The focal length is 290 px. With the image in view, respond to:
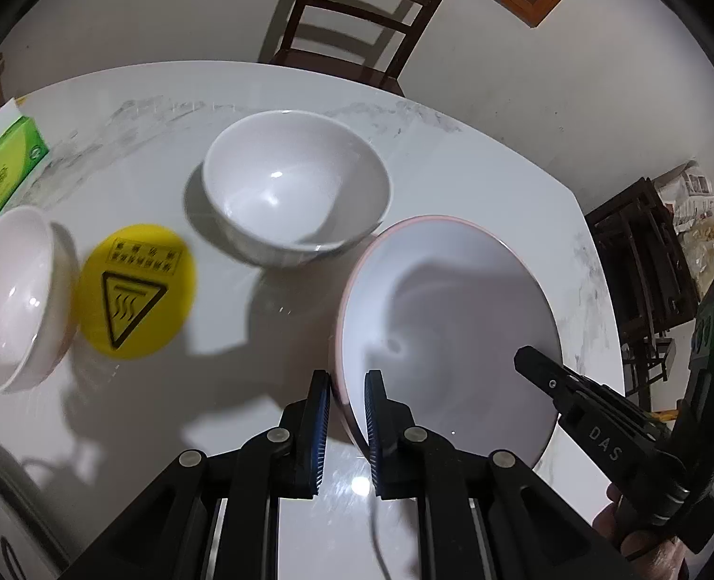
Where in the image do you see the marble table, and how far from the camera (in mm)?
(265, 103), 251 mm

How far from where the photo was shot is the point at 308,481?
0.201 feet

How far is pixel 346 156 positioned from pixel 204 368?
170mm

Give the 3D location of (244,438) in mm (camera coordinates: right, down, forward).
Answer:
(-66, 87, 146)

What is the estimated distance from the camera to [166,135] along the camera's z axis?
0.198 metres

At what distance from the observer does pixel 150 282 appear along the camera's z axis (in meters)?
0.156

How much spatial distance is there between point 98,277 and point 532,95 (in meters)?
1.332

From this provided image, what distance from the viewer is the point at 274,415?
157mm

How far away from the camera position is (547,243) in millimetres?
346

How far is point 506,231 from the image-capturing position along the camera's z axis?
0.310m

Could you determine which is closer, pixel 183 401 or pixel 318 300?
pixel 183 401

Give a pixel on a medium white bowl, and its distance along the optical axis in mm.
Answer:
[298, 186], 222 mm

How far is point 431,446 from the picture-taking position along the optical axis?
68 millimetres

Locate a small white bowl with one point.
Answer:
[12,295]

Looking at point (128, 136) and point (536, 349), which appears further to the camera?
point (128, 136)

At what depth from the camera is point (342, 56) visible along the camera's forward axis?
704mm

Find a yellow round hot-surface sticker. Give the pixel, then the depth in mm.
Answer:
(135, 291), 150 mm

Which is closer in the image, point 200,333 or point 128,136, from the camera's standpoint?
point 200,333

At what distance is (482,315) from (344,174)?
13.9cm

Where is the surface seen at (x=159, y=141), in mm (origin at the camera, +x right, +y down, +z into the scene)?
(-177, -139, 193)
